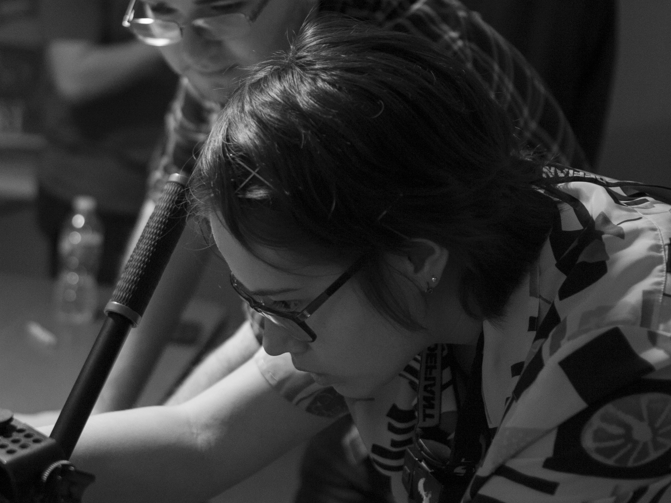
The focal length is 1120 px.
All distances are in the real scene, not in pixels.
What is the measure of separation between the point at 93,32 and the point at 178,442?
174 centimetres

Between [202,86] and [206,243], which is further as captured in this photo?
[202,86]

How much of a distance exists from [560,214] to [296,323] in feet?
0.80

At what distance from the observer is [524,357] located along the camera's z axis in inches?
37.7

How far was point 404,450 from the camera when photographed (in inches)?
44.6

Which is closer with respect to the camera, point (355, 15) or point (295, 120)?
point (295, 120)

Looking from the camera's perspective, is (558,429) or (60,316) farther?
(60,316)

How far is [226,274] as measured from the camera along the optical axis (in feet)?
3.55

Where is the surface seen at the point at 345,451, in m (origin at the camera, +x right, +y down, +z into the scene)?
(0.01, 0.31, 1.80)

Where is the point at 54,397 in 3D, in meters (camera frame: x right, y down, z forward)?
(-0.41, 0.22, 1.64)

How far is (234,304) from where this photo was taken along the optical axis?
9.19 feet

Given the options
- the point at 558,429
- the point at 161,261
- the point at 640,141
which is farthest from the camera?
the point at 640,141

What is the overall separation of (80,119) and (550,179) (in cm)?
197

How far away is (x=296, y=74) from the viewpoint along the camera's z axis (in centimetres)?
92

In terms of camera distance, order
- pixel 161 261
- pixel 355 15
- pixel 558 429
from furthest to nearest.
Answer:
pixel 355 15 → pixel 161 261 → pixel 558 429

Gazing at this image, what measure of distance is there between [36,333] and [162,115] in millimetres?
1014

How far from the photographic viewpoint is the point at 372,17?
1466mm

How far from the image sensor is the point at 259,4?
52.5 inches

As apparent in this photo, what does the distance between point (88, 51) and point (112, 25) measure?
111 mm

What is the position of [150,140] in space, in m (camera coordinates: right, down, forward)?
(-0.47, -0.28, 2.80)

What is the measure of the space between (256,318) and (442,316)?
295 millimetres

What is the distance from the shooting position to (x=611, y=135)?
4221 millimetres

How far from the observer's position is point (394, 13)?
1488 millimetres
